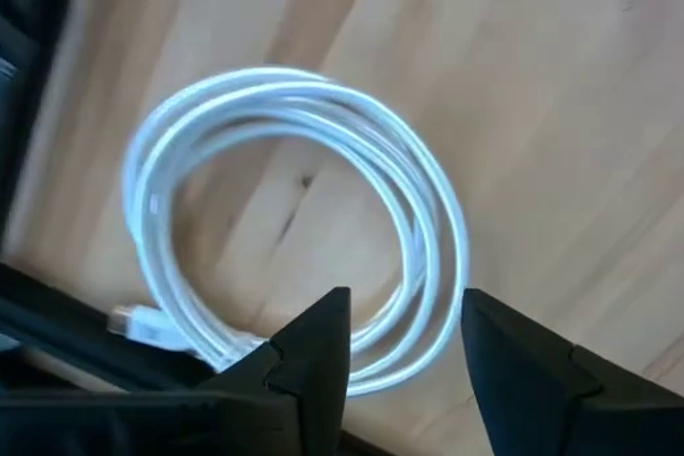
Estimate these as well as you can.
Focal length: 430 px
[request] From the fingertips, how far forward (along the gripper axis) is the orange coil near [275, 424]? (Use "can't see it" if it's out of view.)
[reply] can't see it
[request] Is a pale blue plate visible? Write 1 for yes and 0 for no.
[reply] 0
